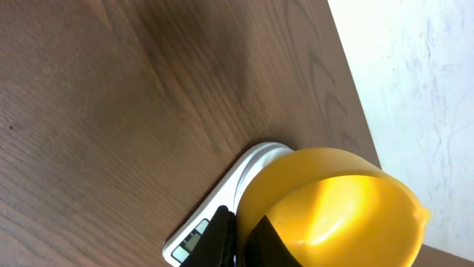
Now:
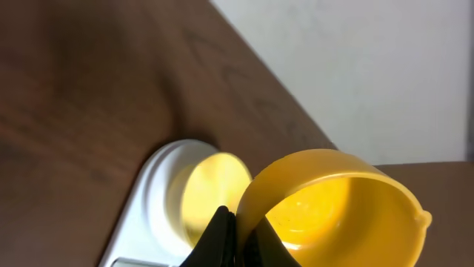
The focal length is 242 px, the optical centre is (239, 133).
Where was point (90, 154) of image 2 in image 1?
[216, 126]
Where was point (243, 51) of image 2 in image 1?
[347, 85]
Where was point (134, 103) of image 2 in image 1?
[256, 99]
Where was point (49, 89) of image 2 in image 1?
[212, 67]
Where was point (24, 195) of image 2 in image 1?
[170, 138]
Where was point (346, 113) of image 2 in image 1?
[422, 179]
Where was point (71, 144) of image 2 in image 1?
[208, 113]
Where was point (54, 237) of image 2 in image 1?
[174, 178]
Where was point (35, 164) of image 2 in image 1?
[184, 118]
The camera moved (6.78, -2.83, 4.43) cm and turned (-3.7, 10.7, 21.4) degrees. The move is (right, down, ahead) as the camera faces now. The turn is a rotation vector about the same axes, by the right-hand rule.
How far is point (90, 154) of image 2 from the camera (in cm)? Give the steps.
In image 1: (216, 126)
Lens distortion: small
Corrected for the turn = (216, 126) rotated by (3.7, -10.7, -21.4) degrees = (166, 128)
Disparity in x = 166 - 90 = 76 px
Pixels from centre = 166 - 239 = -73 px
Depth = (focal length · move right - pixels from centre · move ahead) / disparity = (242 · 6.78 - (-73) · 4.43) / 76 = (1640.76 - (-323.39)) / 76 = 1964.15 / 76 = 25.8 cm
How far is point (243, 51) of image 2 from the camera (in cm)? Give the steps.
In image 1: (347, 85)
Lens distortion: small
Corrected for the turn = (347, 85) rotated by (3.7, -10.7, -21.4) degrees = (273, 45)
Disparity in x = 273 - 243 = 30 px
Pixels from centre = 273 - 239 = 34 px
Depth = (focal length · move right - pixels from centre · move ahead) / disparity = (242 · 6.78 - 34 · 4.43) / 30 = (1640.76 - 150.62) / 30 = 1490.14 / 30 = 49.7 cm
